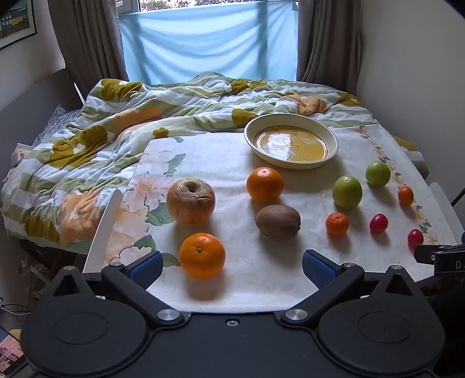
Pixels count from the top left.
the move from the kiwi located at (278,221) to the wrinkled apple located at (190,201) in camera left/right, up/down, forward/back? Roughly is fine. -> 112 mm to the left, 25 mm up, 1 mm forward
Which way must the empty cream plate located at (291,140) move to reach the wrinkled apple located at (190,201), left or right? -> left
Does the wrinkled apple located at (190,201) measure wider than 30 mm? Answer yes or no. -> yes
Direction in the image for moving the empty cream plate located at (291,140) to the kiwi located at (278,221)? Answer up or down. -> down
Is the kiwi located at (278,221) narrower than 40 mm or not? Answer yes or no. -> no
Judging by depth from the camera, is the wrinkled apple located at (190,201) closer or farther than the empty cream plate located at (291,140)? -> closer
